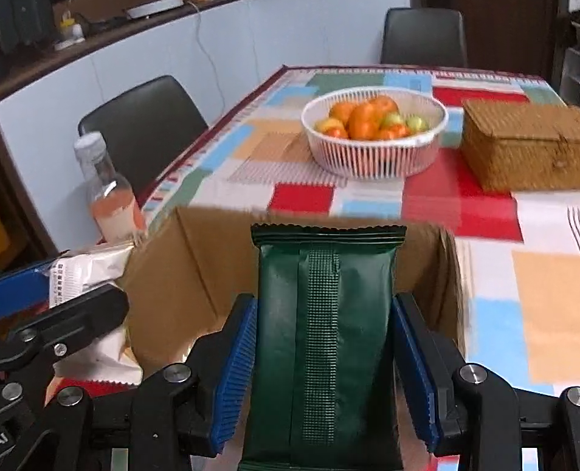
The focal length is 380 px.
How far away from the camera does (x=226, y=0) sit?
5.170ft

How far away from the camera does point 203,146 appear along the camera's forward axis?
73.4 centimetres

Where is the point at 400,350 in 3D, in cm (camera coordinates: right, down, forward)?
(3.0, 3.3, 9.9)

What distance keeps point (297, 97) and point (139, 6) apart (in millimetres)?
854

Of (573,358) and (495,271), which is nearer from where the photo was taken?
(573,358)

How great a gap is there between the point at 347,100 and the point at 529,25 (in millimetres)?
1986

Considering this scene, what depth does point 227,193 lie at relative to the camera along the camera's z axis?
0.60 metres

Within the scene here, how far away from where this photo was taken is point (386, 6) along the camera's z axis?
159.7 cm

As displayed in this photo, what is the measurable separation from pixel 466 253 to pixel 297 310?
377 millimetres

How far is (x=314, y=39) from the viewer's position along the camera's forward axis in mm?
1830

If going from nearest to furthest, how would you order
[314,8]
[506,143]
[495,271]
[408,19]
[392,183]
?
[495,271] < [506,143] < [392,183] < [408,19] < [314,8]

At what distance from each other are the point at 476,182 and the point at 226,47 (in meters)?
1.55

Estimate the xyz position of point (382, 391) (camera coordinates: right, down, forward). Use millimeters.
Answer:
(27, 47, 103)

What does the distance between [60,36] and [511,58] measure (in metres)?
2.49

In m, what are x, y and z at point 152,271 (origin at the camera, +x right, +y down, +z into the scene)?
(-0.112, 0.031, 0.293)

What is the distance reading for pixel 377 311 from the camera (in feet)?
0.36

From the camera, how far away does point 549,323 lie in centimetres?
32.2

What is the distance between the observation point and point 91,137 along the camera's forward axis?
14.95 inches

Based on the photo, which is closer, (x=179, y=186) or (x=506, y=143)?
(x=506, y=143)

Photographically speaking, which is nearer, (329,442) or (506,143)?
(329,442)

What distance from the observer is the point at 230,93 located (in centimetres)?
180.4

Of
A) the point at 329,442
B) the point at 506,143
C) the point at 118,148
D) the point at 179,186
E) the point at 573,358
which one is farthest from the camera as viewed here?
the point at 118,148

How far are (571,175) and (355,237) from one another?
21.46 inches
